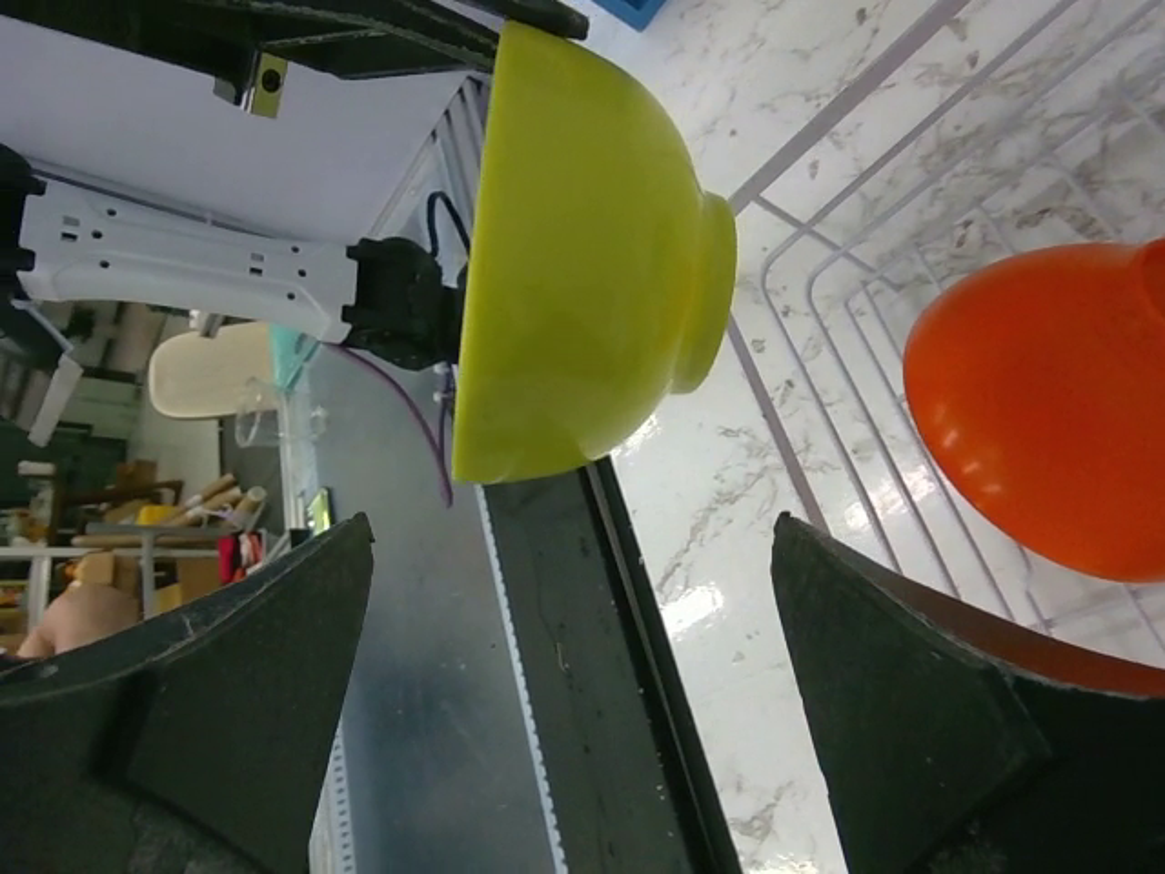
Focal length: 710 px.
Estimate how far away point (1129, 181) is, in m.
0.288
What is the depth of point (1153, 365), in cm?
17.8
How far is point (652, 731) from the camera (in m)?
0.445
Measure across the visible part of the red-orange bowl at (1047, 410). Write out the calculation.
Real span ≈ 9.1 cm
Opposite edges: (1033, 252), (1033, 550)
Apparent span = 550 - 252 = 298 px
